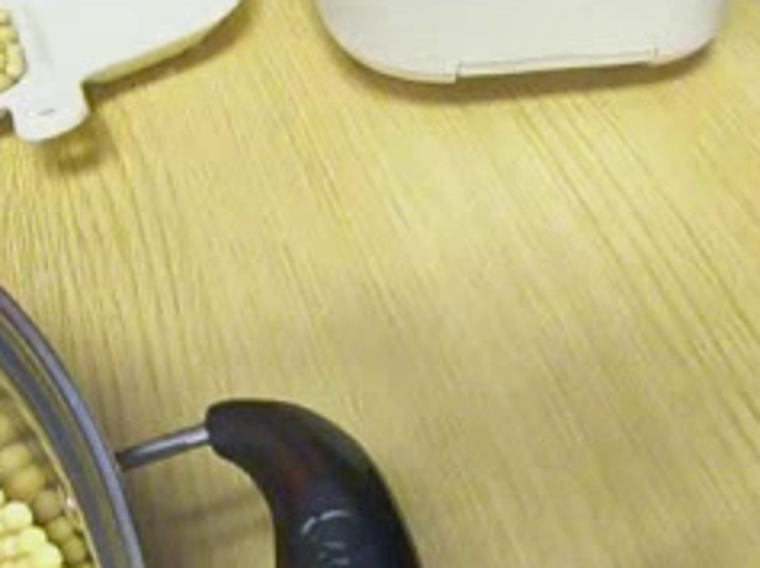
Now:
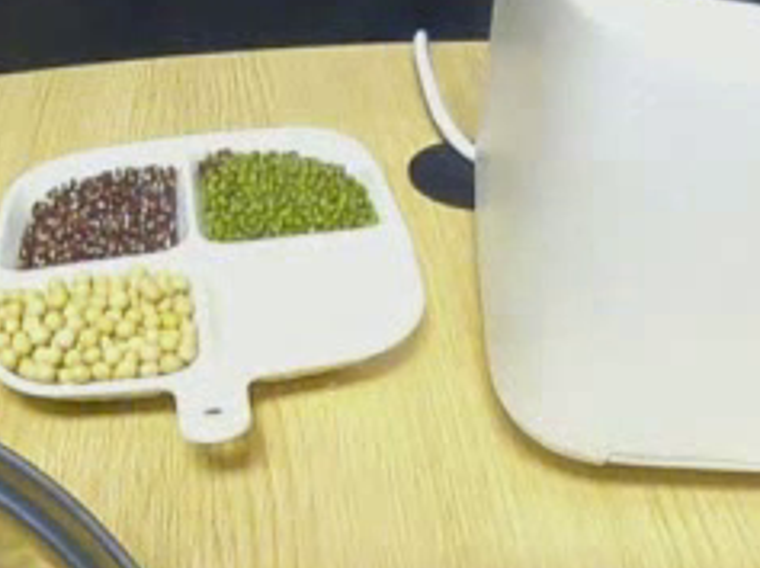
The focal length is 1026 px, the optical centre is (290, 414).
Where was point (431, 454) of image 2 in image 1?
[281, 112]
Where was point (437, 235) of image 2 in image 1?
out of view
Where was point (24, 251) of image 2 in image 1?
out of view
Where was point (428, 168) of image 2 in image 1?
out of view
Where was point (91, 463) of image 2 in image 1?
out of view
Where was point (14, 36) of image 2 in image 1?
out of view
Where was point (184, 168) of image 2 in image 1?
out of view
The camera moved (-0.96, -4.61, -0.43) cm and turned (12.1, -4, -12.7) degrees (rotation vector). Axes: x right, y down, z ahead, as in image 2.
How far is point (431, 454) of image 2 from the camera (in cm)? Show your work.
Same point in image 1: (281, 112)
Lens distortion: too large to triangulate
Depth ≈ 30.9 cm
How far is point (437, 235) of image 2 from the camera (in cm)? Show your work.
Same point in image 1: out of view, so can't triangulate
Depth ≈ 39.4 cm
